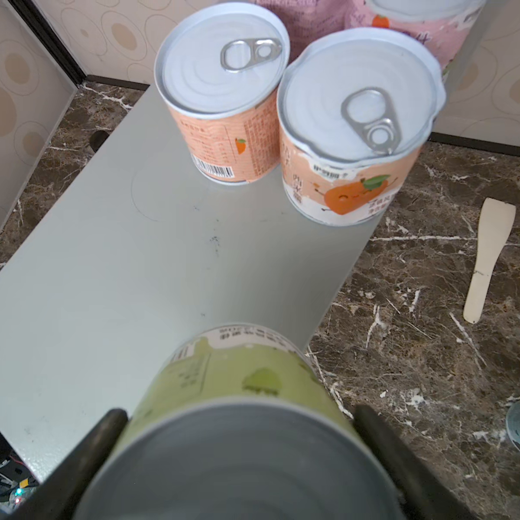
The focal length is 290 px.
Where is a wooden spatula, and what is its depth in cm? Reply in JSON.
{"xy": [485, 257], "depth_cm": 49.1}
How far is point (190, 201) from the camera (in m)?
0.208
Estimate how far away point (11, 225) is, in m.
0.674
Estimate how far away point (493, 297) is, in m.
0.474
